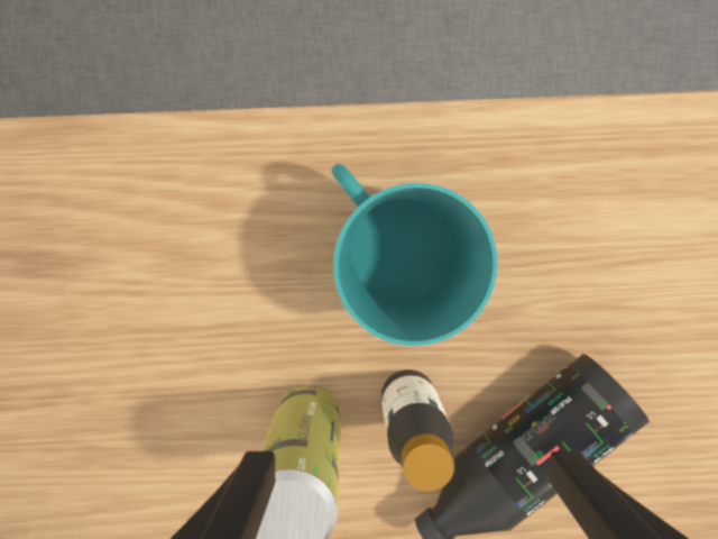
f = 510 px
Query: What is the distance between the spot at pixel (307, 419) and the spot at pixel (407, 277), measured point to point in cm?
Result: Approx. 13.0 centimetres
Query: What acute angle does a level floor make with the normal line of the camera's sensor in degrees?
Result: Approx. 82°
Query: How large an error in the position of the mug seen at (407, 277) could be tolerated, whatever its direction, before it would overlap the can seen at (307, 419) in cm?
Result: Approx. 7.6 centimetres
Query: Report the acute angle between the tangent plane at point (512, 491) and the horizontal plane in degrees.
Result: Approx. 12°
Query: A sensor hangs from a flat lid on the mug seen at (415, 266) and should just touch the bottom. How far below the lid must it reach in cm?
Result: Approx. 8.6 centimetres
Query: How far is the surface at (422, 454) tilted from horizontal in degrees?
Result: Approx. 0°
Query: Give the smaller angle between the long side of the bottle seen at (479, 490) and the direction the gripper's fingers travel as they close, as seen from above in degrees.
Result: Approx. 40°
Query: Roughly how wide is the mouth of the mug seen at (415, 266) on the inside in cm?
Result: Approx. 9.3 centimetres
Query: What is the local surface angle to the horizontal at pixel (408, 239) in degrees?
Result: Approx. 0°
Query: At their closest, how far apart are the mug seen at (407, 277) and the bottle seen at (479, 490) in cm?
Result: Approx. 10.0 centimetres
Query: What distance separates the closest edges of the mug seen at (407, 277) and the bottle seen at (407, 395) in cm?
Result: Approx. 4.7 centimetres
